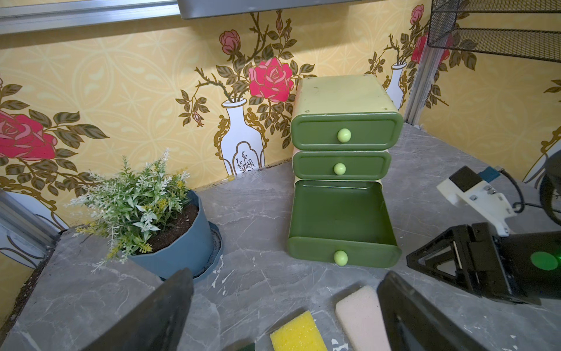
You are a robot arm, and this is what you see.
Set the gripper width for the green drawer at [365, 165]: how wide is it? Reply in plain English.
The real-world width of the green drawer at [365, 165] is close to 6.0 centimeters.
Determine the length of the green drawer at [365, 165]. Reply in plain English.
In real life, the green drawer at [365, 165] is about 18.4 centimeters long.
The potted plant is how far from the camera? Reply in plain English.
In this image, the depth of the potted plant is roughly 27.6 centimeters.
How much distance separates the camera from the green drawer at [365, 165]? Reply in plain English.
The camera is separated from the green drawer at [365, 165] by 37.9 centimeters.
